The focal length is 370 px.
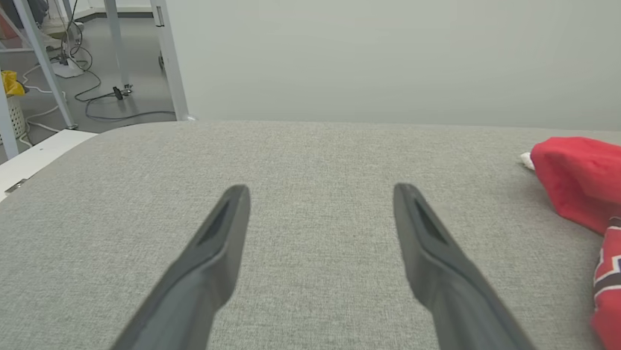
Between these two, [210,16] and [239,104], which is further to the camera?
[239,104]

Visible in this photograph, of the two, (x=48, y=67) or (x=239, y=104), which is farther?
(x=48, y=67)

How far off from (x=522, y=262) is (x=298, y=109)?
51.8 centimetres

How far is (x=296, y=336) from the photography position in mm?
211

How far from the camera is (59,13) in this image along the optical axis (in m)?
2.277

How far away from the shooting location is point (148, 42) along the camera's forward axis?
226.6 centimetres

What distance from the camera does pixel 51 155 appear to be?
0.776 metres

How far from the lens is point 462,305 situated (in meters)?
0.069

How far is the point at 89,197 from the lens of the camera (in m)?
0.331

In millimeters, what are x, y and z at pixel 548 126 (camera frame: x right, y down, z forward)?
(428, -87, 651)

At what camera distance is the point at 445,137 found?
0.412 m

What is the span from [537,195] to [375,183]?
0.137 meters

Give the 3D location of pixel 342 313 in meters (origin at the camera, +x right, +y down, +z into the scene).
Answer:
(0.020, 0.084, 0.221)

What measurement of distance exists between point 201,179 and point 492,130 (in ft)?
1.118

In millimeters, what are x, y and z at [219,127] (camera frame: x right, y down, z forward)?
(-112, -59, 449)

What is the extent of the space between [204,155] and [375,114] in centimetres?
39.0

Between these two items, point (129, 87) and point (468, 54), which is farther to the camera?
point (129, 87)

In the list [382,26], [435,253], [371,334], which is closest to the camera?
[435,253]

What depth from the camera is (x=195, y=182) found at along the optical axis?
1.112 ft

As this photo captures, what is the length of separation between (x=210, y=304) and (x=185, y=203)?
0.252m

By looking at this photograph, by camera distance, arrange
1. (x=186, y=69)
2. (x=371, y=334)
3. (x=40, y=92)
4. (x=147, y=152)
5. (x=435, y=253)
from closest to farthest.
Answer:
(x=435, y=253) < (x=371, y=334) < (x=147, y=152) < (x=186, y=69) < (x=40, y=92)

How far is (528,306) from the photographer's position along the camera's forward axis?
221 millimetres

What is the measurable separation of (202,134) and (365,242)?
0.256 metres
